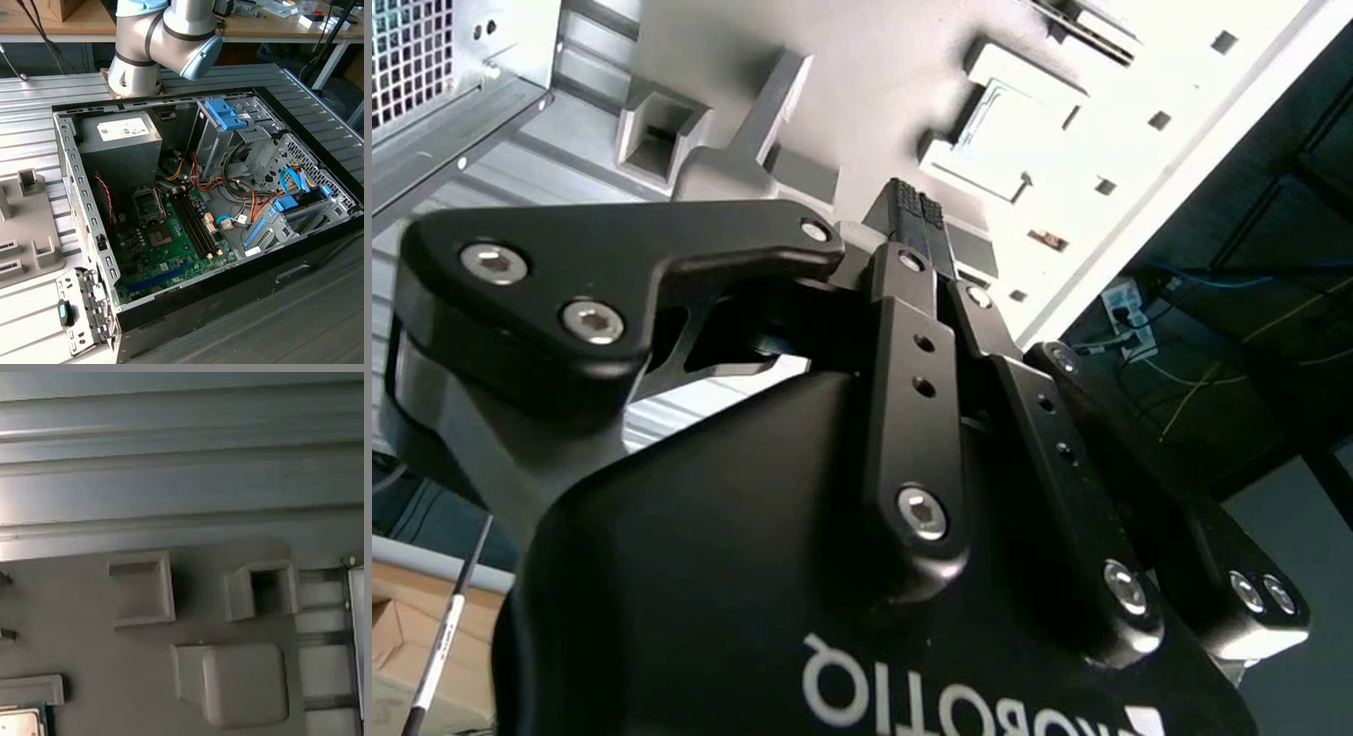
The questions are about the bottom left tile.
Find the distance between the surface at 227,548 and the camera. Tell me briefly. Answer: Looks like 13.6in.
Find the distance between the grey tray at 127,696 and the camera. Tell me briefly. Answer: Looks like 12.6in.
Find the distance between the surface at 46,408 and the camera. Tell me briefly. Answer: Looks like 13.7in.
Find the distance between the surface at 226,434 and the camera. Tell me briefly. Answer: Looks like 14.2in.
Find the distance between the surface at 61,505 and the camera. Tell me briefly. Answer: Looks like 13.4in.
